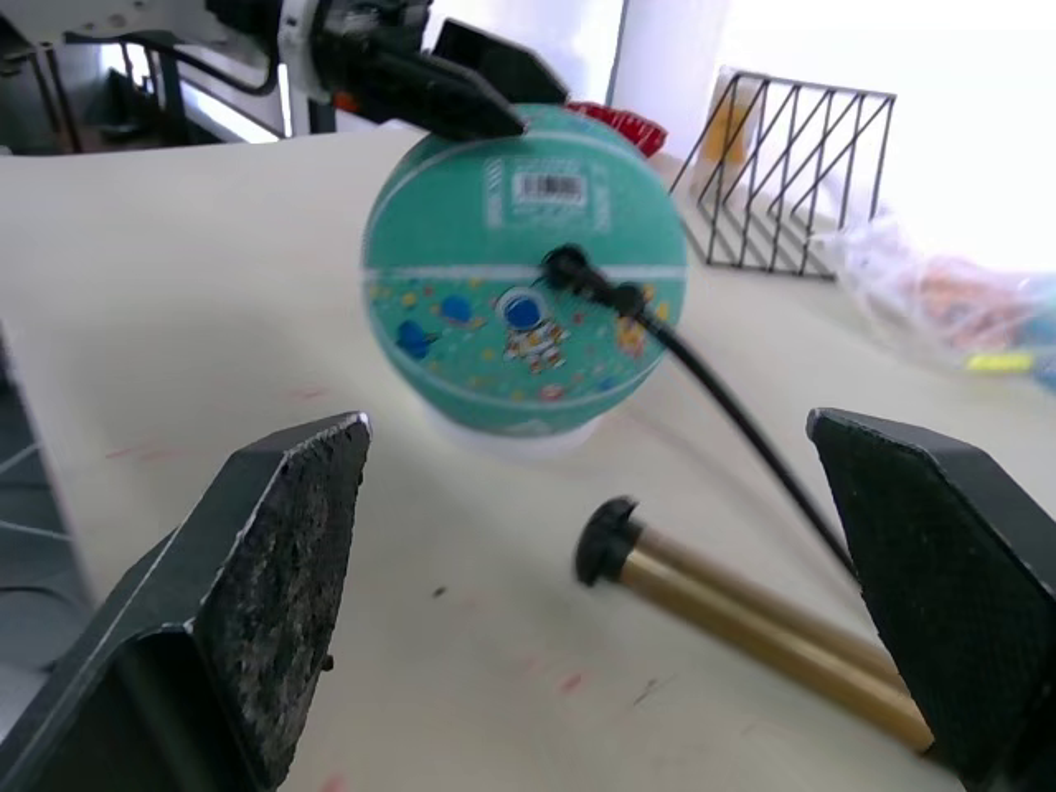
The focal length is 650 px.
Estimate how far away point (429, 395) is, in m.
0.31
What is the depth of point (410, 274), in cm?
28.2
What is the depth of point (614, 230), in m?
0.28
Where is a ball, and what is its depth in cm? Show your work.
Location: (512, 355)
Opposite edges: (374, 326), (678, 223)
Apparent size = sqrt((678 - 374)^2 + (326 - 223)^2) = 321 px
Physical size: about 15.0 cm
Distance from the camera = focal length * physical size / apparent size = 650 * 15.0 / 321 = 30.4 cm
